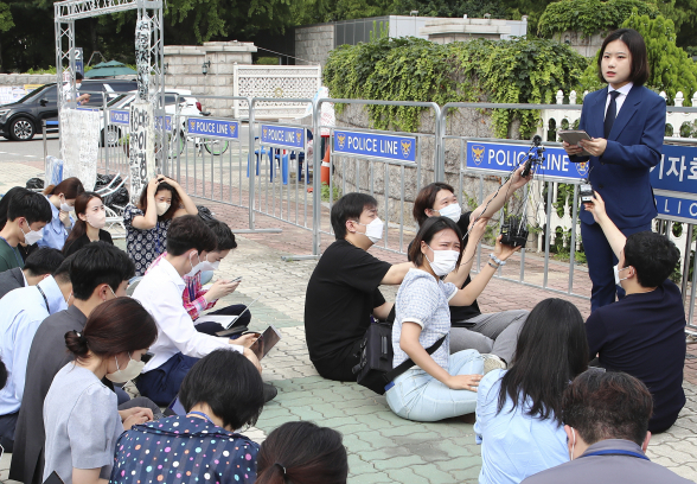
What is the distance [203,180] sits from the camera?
425 inches

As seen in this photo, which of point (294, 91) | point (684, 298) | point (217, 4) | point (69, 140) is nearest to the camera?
point (684, 298)

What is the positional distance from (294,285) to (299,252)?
158cm

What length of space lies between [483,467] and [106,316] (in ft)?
5.35

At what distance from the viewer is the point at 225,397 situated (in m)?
2.67

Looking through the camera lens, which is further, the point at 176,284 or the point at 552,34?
the point at 552,34

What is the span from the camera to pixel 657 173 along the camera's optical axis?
4960mm

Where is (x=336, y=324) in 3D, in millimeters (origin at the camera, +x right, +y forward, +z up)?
(-78, 4846, -520)

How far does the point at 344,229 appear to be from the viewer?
16.4 ft

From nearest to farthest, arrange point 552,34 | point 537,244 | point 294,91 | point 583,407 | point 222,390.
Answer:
1. point 583,407
2. point 222,390
3. point 537,244
4. point 552,34
5. point 294,91

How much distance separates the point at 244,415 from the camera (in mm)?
2710

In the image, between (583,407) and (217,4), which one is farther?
(217,4)

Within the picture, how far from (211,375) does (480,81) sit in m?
6.91

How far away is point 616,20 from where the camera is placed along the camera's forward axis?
1337cm

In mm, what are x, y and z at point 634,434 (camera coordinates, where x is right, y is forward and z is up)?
(757, 2020, -509)

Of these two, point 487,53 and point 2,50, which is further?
point 2,50

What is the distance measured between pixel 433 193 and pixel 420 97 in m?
4.55

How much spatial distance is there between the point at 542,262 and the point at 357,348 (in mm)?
3512

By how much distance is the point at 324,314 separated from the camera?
191 inches

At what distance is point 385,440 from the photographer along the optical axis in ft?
13.6

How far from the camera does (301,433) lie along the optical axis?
2128 millimetres

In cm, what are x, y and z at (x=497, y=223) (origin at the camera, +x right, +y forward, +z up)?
(161, 830, 20)

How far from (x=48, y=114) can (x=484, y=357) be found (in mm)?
21785
